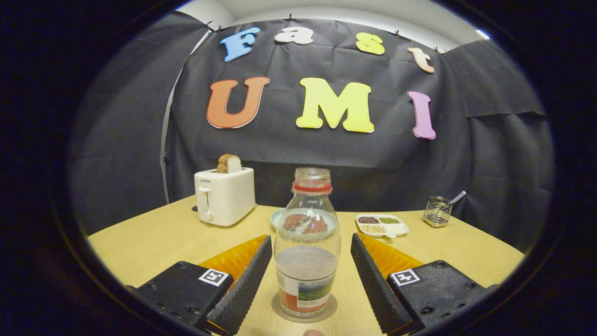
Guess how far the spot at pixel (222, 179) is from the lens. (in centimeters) 39.1 centimeters
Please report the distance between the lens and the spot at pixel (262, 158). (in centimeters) 67.0 centimeters
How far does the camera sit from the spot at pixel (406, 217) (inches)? 19.4 inches
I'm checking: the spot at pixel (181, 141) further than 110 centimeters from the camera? no
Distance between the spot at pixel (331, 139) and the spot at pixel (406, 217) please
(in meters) 0.465 meters
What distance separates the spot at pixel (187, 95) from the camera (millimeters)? 678 millimeters
